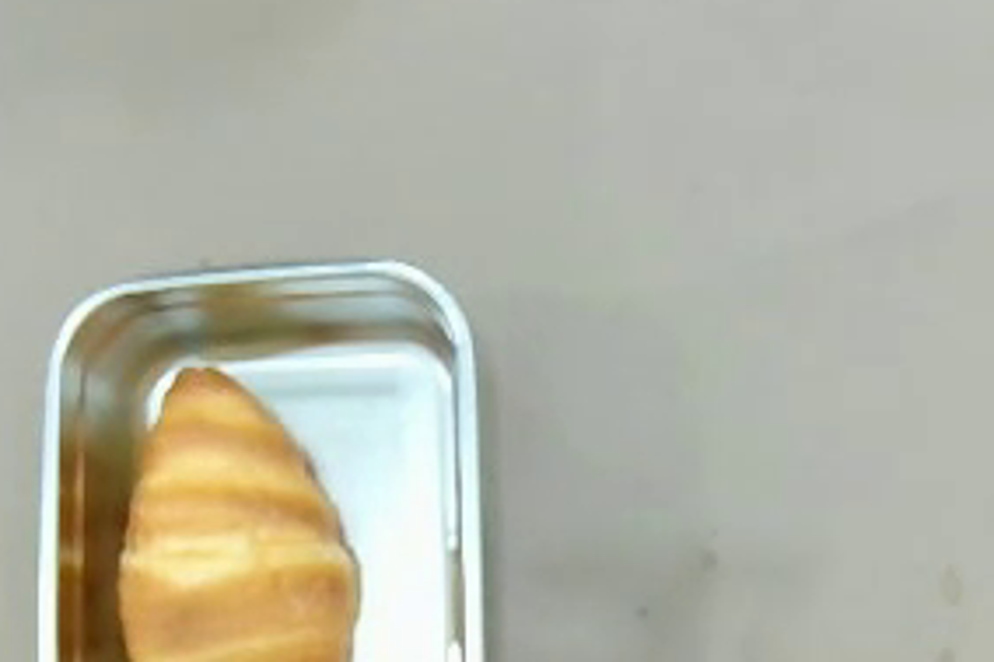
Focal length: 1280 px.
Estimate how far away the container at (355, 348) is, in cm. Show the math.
Actual size ≈ 12.7 cm
Opposite edges: (38, 596), (482, 588)
Size in pixels = √((482 - 38)² + (596 - 588)²) = 444 px
Distance from the camera = focal length · actual size / size in pixels = 1280 · 12.7 / 444 = 36.6 cm
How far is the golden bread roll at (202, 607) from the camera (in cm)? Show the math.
Actual size ≈ 6.8 cm
Opposite edges: (120, 607), (355, 607)
Size in pixels = 355 - 120 = 235 px
Distance from the camera = focal length · actual size / size in pixels = 1280 · 6.8 / 235 = 37.0 cm
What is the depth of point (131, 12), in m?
0.440
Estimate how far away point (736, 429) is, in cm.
39.4
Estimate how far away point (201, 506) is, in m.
0.365
